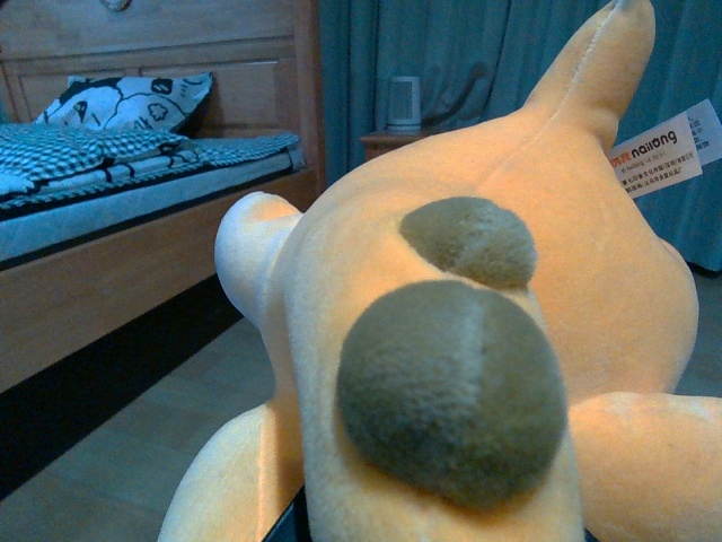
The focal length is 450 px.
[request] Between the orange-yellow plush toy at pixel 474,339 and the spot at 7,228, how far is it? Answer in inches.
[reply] about 35.3 in
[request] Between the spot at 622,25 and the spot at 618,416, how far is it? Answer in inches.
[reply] about 4.9 in
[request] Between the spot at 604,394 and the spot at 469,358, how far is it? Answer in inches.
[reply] about 2.9 in
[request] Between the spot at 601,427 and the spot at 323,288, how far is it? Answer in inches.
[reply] about 3.0 in
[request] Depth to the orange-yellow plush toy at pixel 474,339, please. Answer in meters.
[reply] about 0.056 m
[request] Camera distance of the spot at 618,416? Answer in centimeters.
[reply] about 10.3 cm
